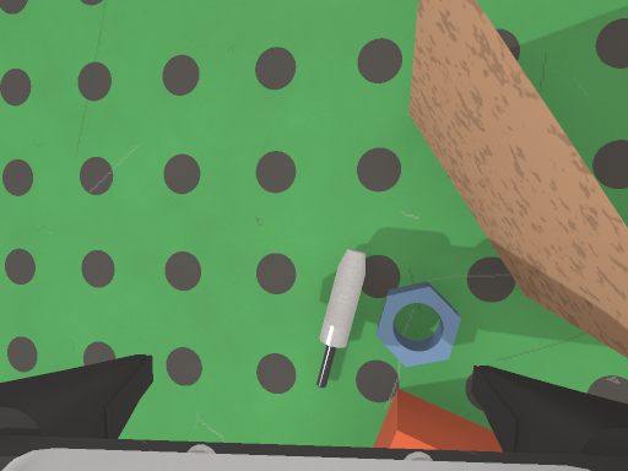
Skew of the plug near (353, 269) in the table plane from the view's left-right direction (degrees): 75°
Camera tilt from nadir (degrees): 12°
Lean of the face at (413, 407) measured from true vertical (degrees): 0°
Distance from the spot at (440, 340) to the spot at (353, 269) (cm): 3.8 centimeters
